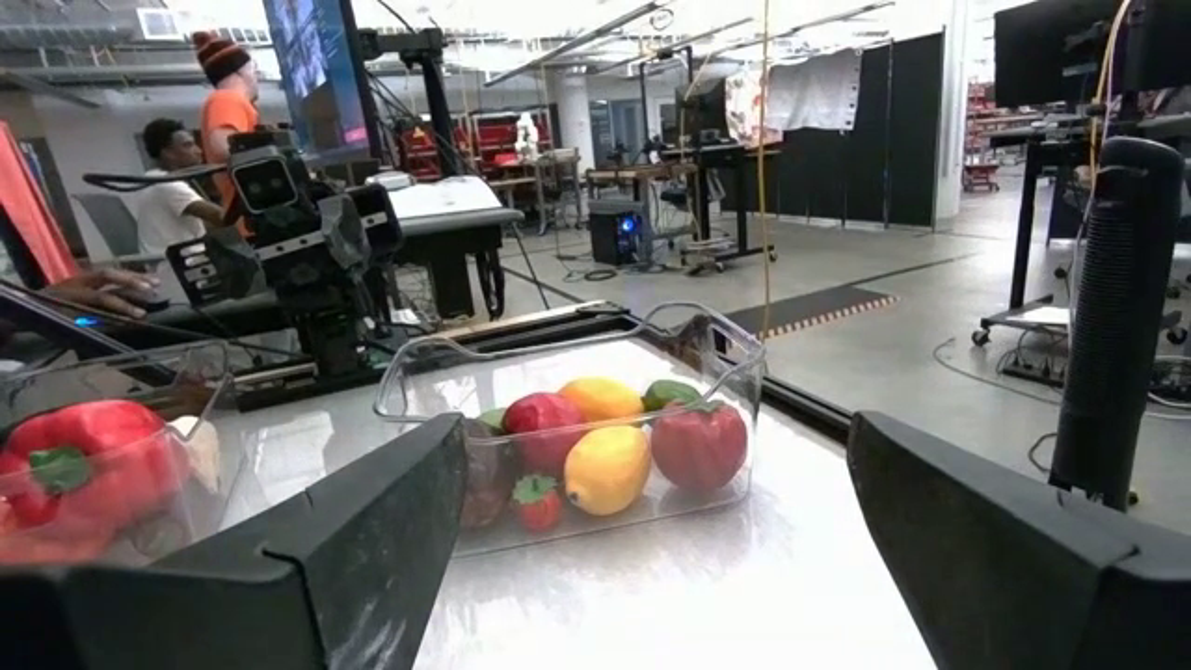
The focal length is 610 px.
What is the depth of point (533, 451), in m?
0.371
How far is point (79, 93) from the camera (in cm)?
462.9
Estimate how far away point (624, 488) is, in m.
0.394
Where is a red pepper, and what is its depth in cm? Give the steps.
Location: (93, 462)
Endpoints: (74, 406), (111, 533)
Size in pixels = sqrt((111 - 74)^2 + (533 - 406)^2) = 132 px
Real size: about 8.0 cm
Depth = focal length * real size / size in pixels = 610 * 8.0 / 132 = 37.0 cm
